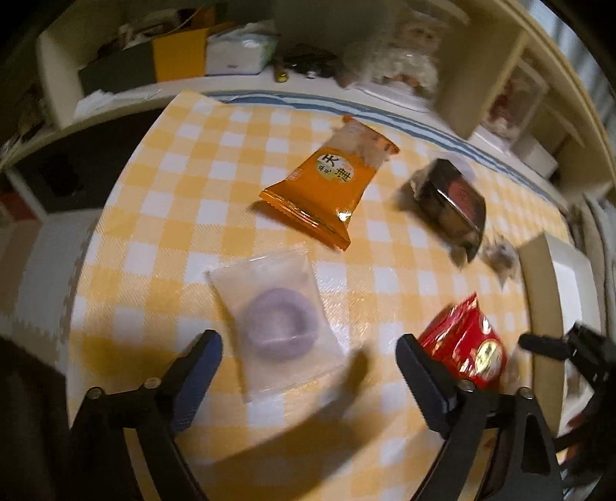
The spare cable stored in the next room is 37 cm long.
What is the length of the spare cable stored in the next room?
37 cm

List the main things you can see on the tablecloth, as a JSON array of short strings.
["clear packet with a round purple item inside", "orange packet", "dark shiny packet", "red shiny packet"]

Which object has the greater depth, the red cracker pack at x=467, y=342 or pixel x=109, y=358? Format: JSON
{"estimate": "red cracker pack at x=467, y=342"}

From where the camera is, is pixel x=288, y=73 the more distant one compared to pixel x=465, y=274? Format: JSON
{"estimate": true}

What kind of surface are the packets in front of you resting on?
They are on a table covered with a yellow and white checked cloth.

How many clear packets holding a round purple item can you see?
Just one.

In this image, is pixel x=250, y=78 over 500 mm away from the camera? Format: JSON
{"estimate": false}

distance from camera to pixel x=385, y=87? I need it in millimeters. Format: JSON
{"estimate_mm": 253}

